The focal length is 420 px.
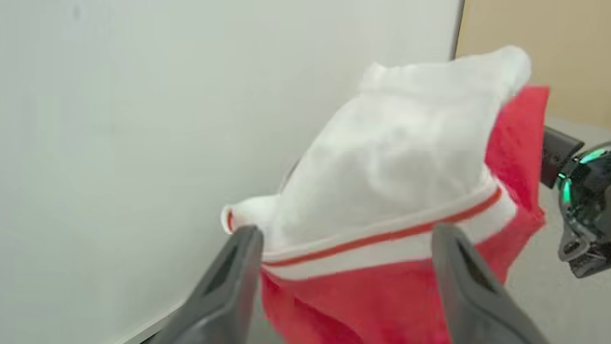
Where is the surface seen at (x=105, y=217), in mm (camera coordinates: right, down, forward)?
(-309, 71, 666)

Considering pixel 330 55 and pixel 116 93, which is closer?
pixel 116 93

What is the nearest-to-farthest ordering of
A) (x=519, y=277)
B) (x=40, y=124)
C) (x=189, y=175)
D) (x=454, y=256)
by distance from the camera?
(x=454, y=256), (x=519, y=277), (x=40, y=124), (x=189, y=175)

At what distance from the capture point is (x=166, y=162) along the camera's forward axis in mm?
735

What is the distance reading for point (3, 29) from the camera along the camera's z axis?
513mm

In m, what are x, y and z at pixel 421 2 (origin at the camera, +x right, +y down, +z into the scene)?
(0.368, -0.535, 1.336)

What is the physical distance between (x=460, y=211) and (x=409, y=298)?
0.035 meters

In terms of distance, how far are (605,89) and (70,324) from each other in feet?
4.543

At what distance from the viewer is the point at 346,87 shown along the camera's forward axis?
43.93 inches

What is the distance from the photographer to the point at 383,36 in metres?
1.207

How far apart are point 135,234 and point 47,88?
26.4 centimetres

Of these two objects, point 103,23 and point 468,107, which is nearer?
point 468,107

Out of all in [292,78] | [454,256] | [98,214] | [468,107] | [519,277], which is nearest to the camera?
[454,256]

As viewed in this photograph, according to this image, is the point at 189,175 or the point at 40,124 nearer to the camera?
the point at 40,124

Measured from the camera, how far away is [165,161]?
0.732m

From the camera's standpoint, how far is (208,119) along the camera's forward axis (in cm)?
78.5

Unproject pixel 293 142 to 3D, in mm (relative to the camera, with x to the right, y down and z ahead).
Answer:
(-25, -69, 997)

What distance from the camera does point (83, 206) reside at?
24.95 inches

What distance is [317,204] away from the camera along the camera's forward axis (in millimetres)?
147

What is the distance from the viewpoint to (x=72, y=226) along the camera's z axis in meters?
0.625

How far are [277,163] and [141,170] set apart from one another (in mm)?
338

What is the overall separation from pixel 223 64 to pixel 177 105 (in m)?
0.120

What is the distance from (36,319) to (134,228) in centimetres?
18.8
